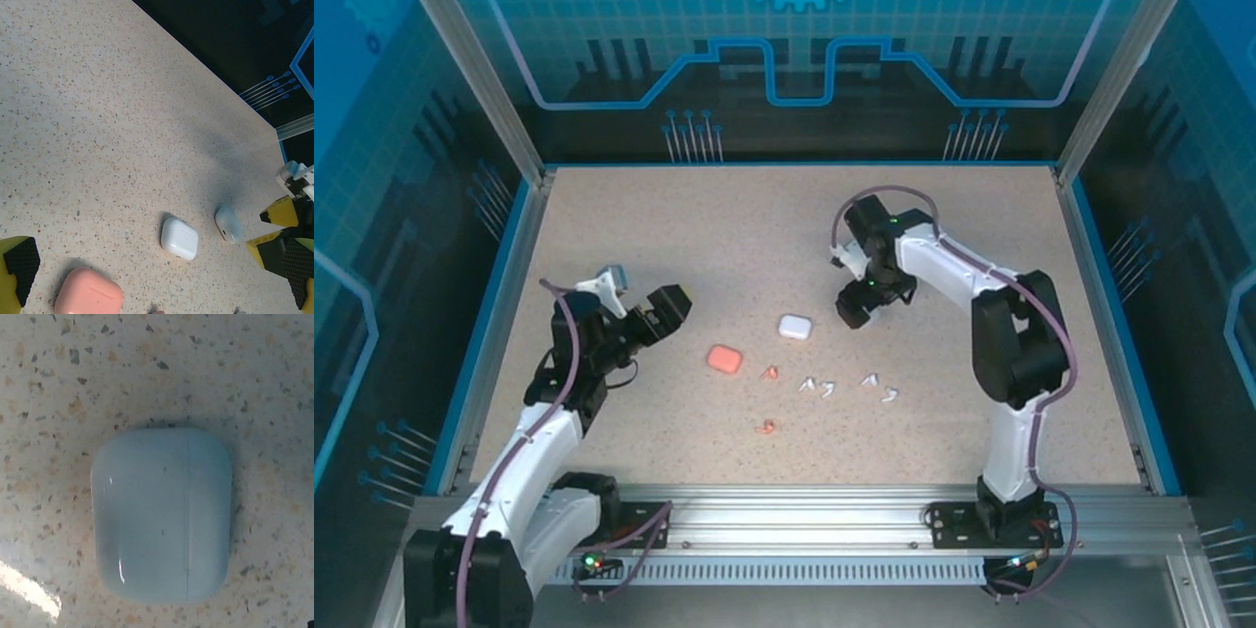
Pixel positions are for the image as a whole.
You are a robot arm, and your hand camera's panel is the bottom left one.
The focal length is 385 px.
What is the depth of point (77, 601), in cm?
14.8
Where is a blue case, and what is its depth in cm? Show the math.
Pixel: (161, 515)
Endpoints: (160, 427), (164, 602)
Size in the image = sqrt((164 - 160)**2 + (602 - 427)**2) = 175 px
Actual size ~ 5.7 cm
Depth = focal length * actual size / size in the image = 385 * 5.7 / 175 = 12.5 cm
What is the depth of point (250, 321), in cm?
12.0
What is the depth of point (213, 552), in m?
0.12
